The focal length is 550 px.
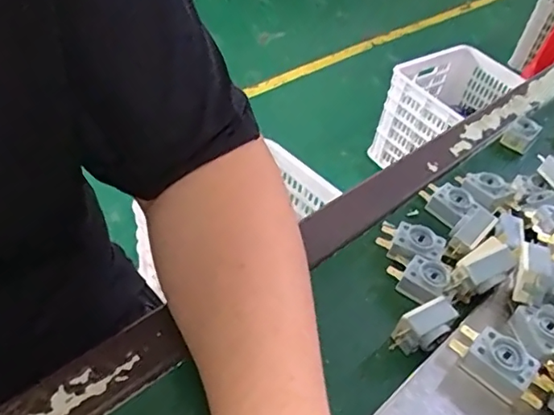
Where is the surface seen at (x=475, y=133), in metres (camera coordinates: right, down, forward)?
(0.203, -0.076, 0.558)

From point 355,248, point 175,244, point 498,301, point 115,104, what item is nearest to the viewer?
point 115,104

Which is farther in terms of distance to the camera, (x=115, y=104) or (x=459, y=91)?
(x=459, y=91)

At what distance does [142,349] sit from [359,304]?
0.15 m

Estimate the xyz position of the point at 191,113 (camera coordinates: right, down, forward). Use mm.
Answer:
(-47, -52, 309)

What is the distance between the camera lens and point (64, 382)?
1.019ft

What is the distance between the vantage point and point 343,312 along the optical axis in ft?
1.25

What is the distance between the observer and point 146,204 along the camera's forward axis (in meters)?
0.36

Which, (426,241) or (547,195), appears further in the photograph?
(547,195)

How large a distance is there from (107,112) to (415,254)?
9.16 inches

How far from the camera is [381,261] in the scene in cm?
41.1

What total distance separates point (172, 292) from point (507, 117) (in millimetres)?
435

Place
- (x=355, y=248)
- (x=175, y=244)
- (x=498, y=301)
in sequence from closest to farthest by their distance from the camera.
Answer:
(x=175, y=244) → (x=498, y=301) → (x=355, y=248)

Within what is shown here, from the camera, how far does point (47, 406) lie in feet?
0.98

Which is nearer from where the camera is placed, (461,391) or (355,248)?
(461,391)

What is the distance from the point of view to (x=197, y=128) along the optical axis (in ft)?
1.03

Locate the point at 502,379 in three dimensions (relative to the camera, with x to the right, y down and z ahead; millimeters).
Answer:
(128, 98, 310)

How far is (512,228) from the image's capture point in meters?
0.42

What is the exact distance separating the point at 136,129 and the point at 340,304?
18.4 centimetres

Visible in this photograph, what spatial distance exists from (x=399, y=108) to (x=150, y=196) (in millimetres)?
1443

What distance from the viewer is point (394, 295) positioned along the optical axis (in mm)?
388

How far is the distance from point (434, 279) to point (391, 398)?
10.2cm

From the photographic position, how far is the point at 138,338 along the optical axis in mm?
334
